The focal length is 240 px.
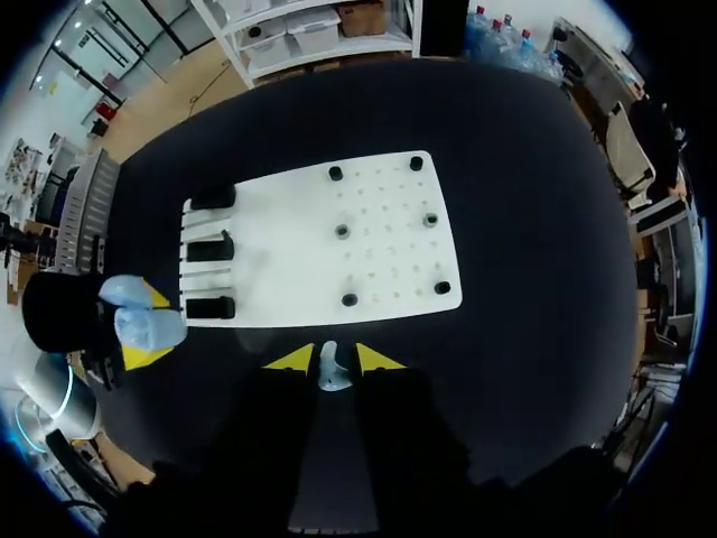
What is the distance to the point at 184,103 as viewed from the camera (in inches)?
54.35

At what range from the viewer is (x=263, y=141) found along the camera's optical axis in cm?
25.1

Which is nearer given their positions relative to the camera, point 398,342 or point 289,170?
point 398,342

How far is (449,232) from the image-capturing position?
0.660 ft

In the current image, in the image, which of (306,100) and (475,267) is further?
(306,100)

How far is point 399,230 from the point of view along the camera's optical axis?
0.207 meters

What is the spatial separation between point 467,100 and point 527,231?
184mm

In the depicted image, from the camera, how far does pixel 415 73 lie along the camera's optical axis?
241 mm

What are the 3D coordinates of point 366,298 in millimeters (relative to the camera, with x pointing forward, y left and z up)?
(202, -19, -32)

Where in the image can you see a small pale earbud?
(327, 371)

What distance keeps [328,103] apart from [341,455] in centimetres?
40.4

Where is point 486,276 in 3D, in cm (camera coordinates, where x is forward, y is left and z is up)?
(19.5, -13.4, -1.4)

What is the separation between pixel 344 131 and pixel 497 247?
0.203m

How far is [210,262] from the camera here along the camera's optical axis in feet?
0.750

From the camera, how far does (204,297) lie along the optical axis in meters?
0.224

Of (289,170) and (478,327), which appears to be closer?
(478,327)

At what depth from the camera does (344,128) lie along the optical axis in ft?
0.779

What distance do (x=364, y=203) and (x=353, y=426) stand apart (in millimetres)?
216
